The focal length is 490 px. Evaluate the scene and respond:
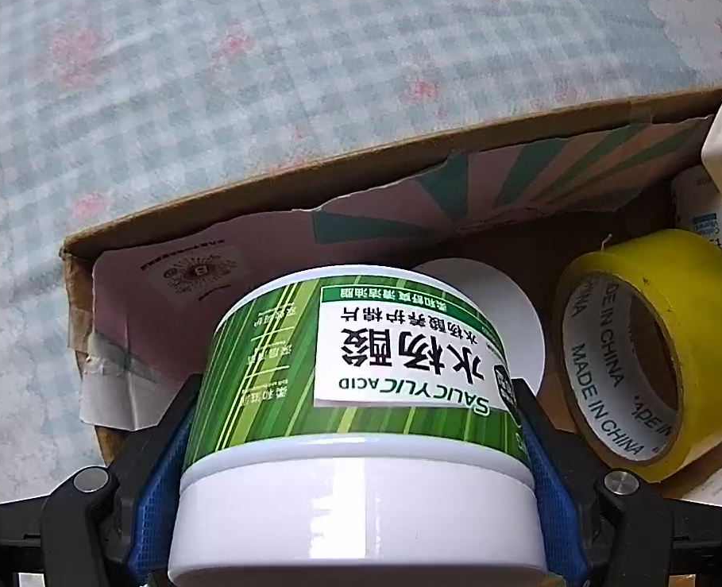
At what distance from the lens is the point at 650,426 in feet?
0.623

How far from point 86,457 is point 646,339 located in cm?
27.4

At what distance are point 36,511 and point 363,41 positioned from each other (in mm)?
247

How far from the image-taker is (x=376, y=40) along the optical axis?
0.234 m

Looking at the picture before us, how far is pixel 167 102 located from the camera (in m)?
0.220

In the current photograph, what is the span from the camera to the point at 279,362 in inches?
3.11

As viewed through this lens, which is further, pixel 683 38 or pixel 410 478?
pixel 683 38

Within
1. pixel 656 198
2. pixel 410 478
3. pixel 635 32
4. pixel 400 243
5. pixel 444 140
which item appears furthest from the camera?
pixel 635 32

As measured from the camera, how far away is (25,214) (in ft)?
0.673

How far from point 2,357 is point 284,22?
22.8cm

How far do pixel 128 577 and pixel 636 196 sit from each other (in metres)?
0.266

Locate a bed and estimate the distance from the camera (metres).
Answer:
(279,13), 0.233 metres

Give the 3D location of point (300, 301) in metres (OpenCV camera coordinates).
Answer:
(-0.011, 0.001, 0.087)

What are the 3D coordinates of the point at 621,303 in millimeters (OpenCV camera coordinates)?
(122, 6, 207)

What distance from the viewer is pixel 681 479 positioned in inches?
7.04

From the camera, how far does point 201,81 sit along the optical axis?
222 millimetres

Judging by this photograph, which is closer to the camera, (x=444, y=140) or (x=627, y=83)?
(x=444, y=140)

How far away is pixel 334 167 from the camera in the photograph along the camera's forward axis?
0.121 m
